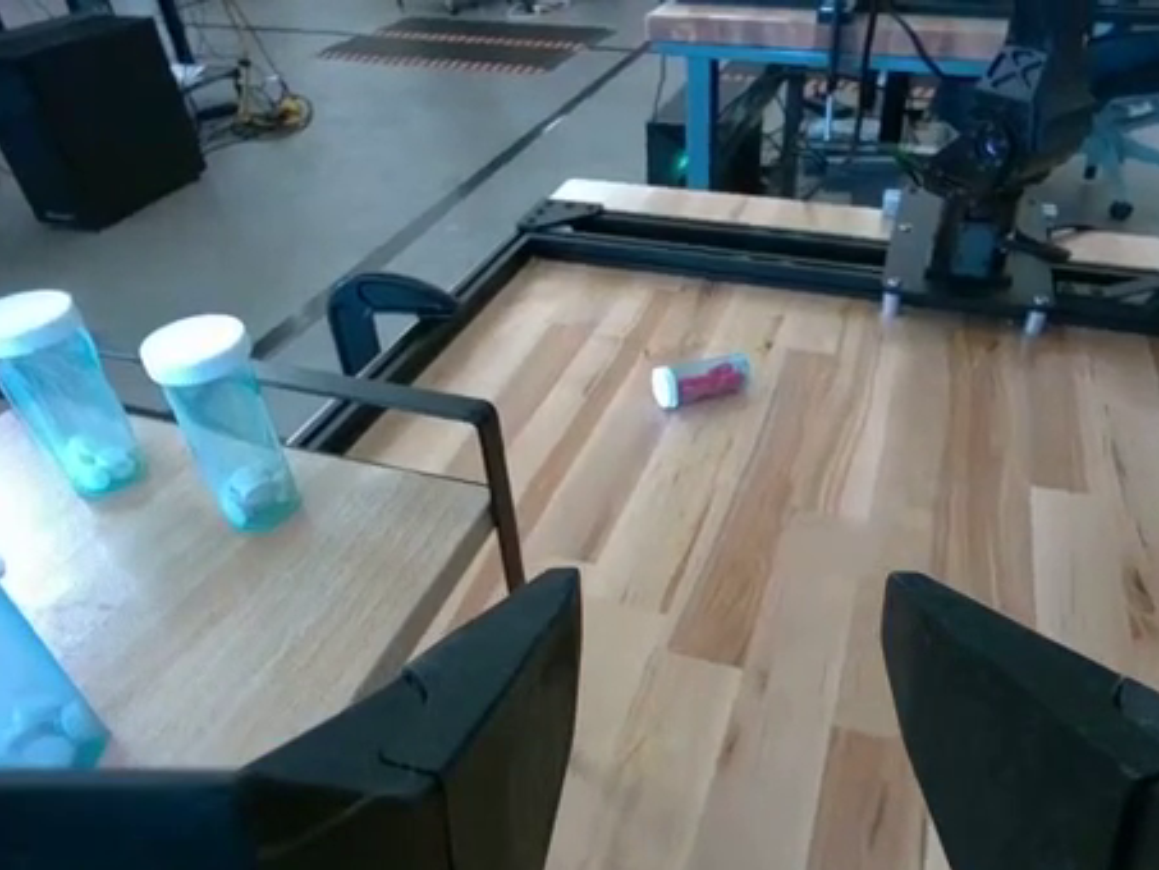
The white cap at <198, 349>: how wide? Use m.
0.027
Please tell me the depth of the white cap at <198, 349> as seen from the camera. Use m.
0.223
